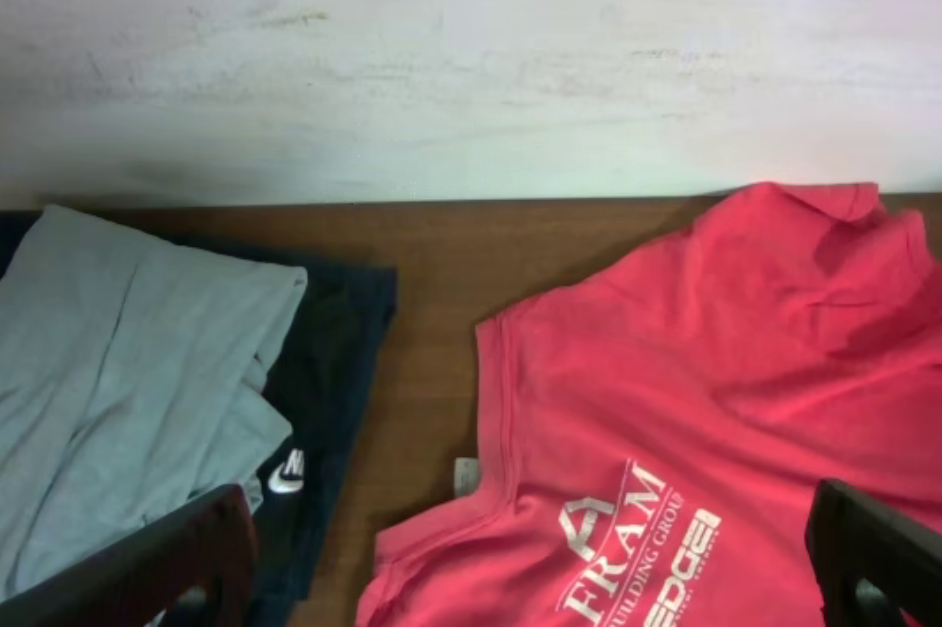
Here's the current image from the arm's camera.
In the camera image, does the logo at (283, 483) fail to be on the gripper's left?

No

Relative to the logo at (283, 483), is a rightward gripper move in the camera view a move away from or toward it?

Away from

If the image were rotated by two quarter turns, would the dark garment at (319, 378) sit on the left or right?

Right

